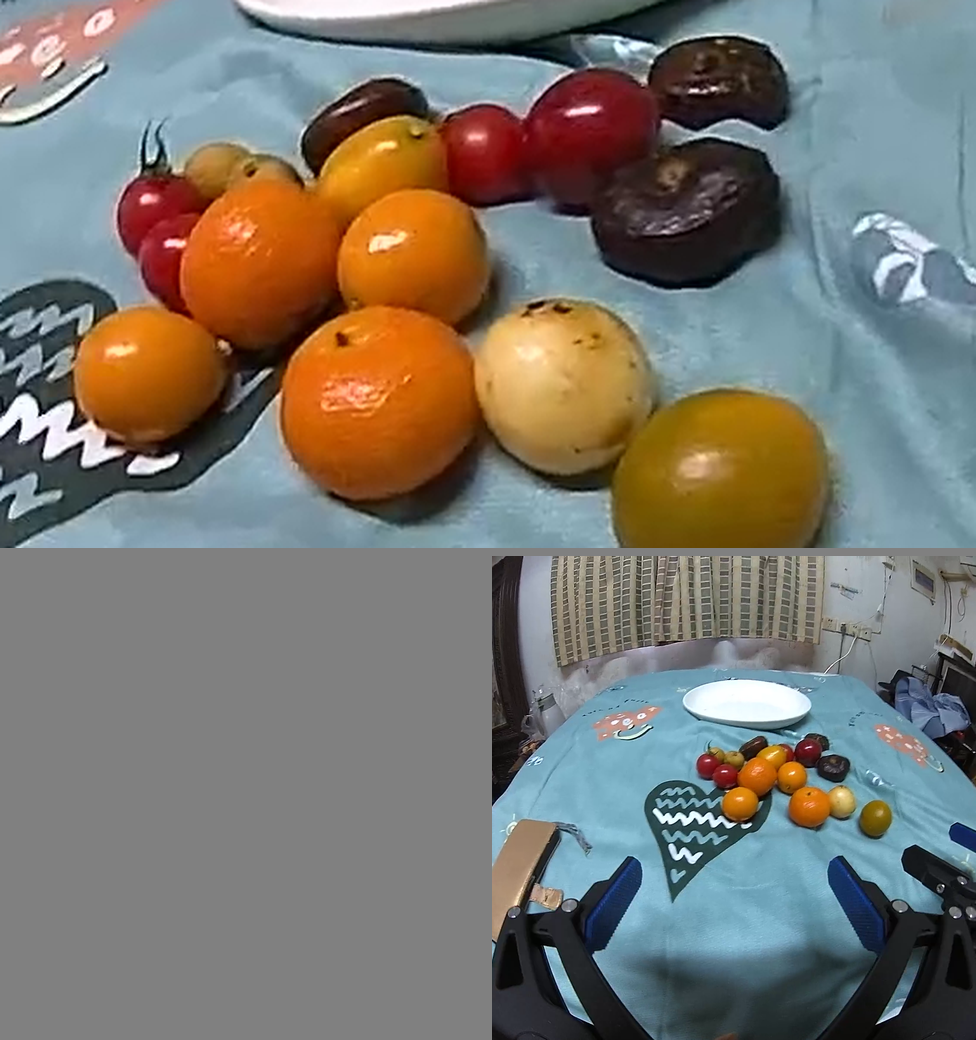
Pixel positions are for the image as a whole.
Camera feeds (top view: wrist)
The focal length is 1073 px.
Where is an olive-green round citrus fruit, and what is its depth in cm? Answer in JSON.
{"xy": [717, 498], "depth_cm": 18.3}
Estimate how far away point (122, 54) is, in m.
0.454
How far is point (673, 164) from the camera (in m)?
0.273
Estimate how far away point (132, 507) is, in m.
0.242
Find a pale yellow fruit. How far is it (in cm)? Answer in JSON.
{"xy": [565, 385], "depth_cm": 21.5}
